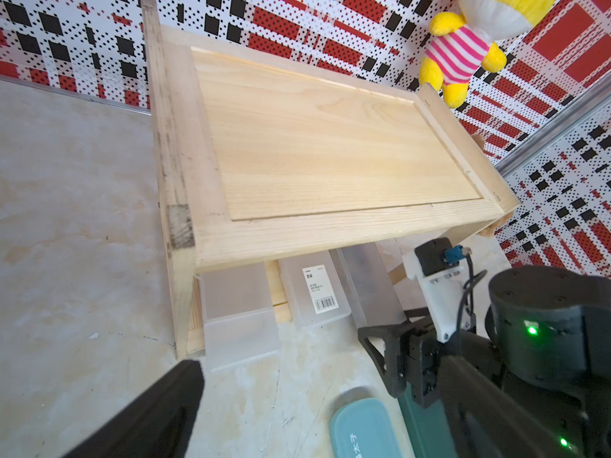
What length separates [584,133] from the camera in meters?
0.56

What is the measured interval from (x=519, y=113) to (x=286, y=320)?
0.69 metres

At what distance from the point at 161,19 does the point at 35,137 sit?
0.710ft

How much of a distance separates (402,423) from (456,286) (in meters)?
0.20

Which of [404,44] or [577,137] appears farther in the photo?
[577,137]

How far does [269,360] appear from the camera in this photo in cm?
31.0

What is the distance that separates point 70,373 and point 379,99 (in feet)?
1.29

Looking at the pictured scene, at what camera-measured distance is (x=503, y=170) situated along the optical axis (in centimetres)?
70.7

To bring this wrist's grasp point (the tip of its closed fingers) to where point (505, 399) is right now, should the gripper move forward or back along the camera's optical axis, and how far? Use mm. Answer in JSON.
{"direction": "back", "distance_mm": 26}

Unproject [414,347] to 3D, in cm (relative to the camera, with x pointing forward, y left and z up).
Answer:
(25.3, -11.0, -11.1)

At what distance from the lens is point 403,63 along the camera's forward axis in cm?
45.9

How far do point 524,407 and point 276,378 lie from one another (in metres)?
0.23

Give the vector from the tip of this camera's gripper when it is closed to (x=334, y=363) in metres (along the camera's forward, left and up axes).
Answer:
(0.242, -0.033, -0.116)

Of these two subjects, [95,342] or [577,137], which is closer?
[95,342]

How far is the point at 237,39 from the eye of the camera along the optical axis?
39.6 cm

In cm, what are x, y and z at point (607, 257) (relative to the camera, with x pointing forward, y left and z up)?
(51.9, -65.4, -5.8)

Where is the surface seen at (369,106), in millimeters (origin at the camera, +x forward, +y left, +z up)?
(266, -68, 120)

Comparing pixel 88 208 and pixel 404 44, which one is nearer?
pixel 88 208

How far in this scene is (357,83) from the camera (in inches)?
10.72

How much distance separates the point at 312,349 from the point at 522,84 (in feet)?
2.14

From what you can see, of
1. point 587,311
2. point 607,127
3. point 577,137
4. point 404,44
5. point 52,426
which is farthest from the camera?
point 577,137

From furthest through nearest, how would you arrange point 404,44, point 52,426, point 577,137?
point 577,137 → point 404,44 → point 52,426

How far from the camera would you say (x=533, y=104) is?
0.56 m

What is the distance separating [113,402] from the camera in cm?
24.5

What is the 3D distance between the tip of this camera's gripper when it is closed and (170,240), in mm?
73

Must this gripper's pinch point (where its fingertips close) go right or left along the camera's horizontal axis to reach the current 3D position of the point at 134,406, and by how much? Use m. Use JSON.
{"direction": "left", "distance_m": 0.052}

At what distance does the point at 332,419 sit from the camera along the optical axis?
30.0 centimetres
